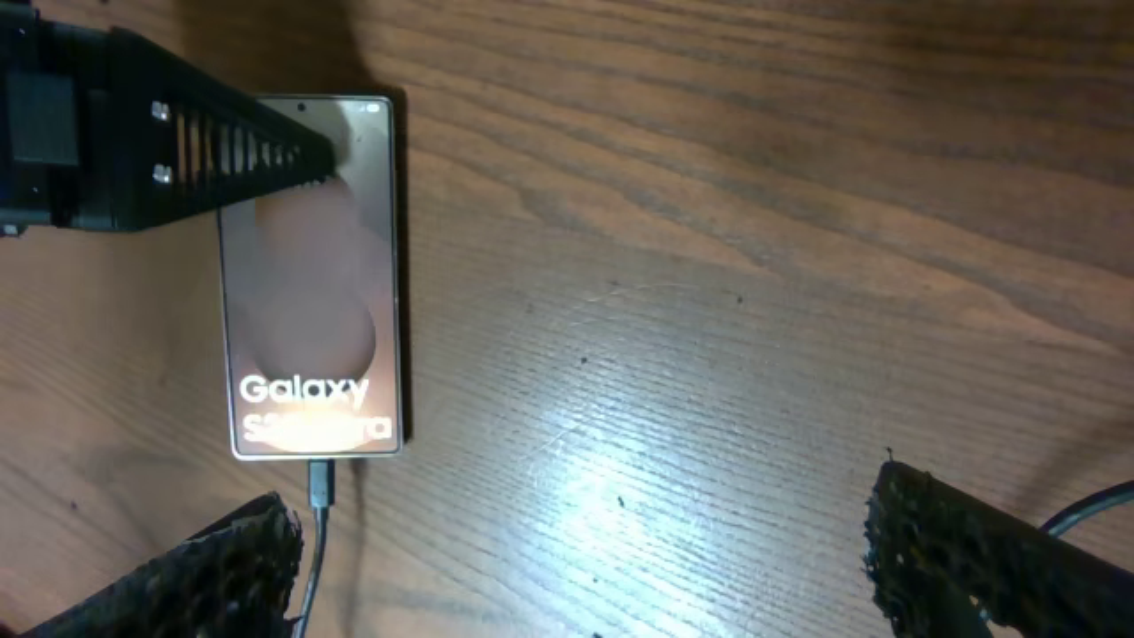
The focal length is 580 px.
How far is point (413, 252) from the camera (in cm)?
26.4
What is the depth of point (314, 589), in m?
0.305
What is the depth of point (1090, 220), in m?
0.178
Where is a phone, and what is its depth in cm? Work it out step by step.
Position in the image: (309, 238)
Edge pixels: (305, 96), (313, 455)
Apparent size = √((313 − 305)² + (455 − 96)²) = 359 px
Real size ≈ 16.4 cm
Depth = focal length × real size ÷ apparent size = 580 × 16.4 ÷ 359 = 26.5 cm
